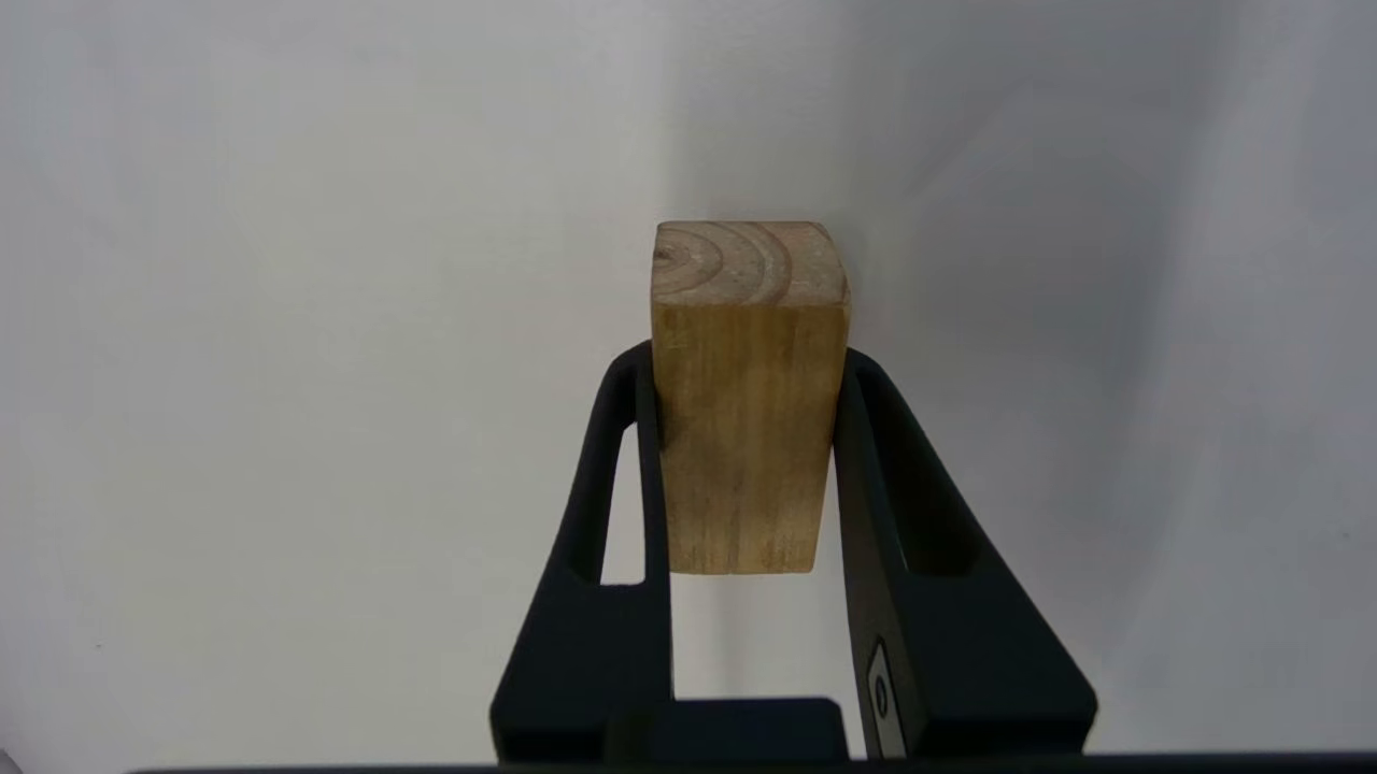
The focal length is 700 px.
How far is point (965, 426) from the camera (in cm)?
15.2
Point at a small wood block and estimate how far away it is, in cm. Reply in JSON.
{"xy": [748, 277], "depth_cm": 10.7}
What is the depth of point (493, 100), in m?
0.140
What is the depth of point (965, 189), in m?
0.130
